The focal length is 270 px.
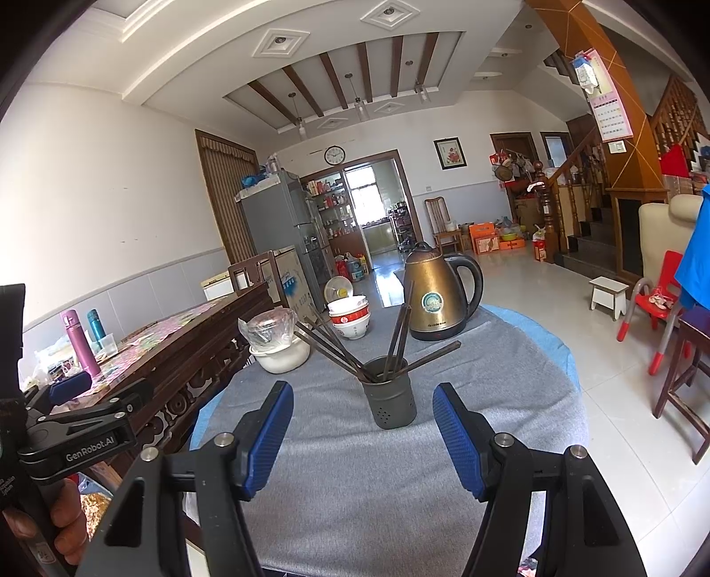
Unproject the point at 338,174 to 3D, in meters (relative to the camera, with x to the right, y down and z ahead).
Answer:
(-0.385, -2.474, 4.436)

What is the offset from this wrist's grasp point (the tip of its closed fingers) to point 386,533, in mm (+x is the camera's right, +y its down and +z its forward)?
(30, 219, 110)

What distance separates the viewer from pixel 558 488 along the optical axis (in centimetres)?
6.1

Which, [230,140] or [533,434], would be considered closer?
[533,434]

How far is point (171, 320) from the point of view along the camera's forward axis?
1050 millimetres

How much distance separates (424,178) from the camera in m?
4.22

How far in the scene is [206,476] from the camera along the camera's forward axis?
63mm

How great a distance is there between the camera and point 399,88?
2.96m

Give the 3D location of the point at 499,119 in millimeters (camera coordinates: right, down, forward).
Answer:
(2552, -3539, 3575)

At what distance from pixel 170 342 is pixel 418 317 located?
63.7cm

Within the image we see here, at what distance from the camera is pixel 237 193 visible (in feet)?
9.51

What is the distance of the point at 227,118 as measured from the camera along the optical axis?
2.36 m

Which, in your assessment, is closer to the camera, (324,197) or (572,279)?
(572,279)

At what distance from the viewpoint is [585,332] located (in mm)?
1283

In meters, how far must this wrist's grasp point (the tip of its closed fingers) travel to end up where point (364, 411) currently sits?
0.38

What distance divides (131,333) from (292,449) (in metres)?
1.53

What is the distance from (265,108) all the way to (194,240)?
6.649 feet

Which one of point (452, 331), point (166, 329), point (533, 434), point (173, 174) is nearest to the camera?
point (533, 434)

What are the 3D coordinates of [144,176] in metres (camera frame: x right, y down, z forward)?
(-1.681, -1.069, 1.433)

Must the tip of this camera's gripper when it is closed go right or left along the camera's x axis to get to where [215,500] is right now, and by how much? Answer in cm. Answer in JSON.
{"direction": "left", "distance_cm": 4.2}

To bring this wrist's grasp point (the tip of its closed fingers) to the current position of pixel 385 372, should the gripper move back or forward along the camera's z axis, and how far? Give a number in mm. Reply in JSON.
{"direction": "forward", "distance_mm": 282}

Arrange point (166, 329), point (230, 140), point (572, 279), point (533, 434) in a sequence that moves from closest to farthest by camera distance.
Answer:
point (533, 434) < point (166, 329) < point (572, 279) < point (230, 140)

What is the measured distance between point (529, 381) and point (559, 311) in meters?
1.71

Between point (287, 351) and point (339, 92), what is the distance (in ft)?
11.68

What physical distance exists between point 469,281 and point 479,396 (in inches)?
109.44

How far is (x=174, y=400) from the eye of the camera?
21.74 inches
